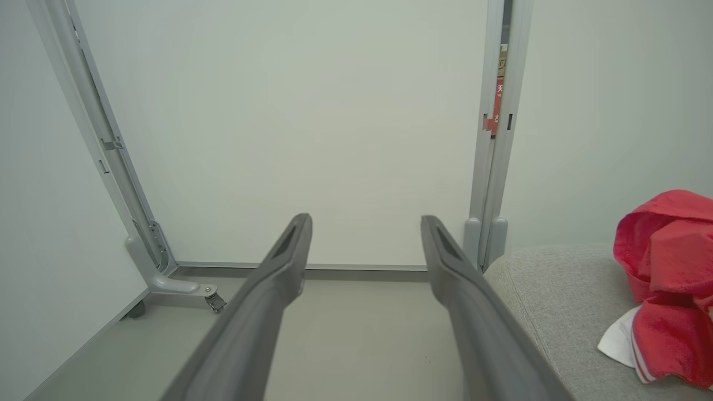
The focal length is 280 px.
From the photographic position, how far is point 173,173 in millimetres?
766

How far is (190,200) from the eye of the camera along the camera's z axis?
0.80m

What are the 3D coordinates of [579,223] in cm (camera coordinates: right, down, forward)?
(56.3, 5.8, 67.7)

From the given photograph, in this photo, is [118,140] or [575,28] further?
[118,140]

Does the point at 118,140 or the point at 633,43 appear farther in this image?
the point at 118,140

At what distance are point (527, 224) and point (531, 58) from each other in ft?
1.29

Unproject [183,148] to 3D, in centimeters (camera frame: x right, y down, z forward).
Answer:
(-47.0, -14.2, 73.0)

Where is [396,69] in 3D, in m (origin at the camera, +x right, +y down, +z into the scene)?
(0.088, -0.288, 0.594)

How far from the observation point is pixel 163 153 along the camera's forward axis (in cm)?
74.4

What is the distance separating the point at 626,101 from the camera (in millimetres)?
551

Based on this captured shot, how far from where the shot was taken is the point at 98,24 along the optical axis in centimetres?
61.6

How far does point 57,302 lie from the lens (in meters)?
0.56

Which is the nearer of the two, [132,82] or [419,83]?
[419,83]

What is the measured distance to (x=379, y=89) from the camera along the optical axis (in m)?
0.61

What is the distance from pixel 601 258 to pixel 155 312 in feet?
3.54

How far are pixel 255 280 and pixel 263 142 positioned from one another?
67.6 centimetres

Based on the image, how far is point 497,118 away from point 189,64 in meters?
0.73

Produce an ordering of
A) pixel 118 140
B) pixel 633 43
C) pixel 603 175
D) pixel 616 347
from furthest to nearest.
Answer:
pixel 118 140
pixel 603 175
pixel 633 43
pixel 616 347

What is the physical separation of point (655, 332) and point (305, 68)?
68.0 centimetres

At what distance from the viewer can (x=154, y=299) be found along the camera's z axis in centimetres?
83.5

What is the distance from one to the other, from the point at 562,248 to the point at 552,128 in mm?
334

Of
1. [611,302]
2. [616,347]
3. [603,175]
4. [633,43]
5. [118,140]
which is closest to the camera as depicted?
[616,347]

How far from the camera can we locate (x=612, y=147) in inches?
23.36
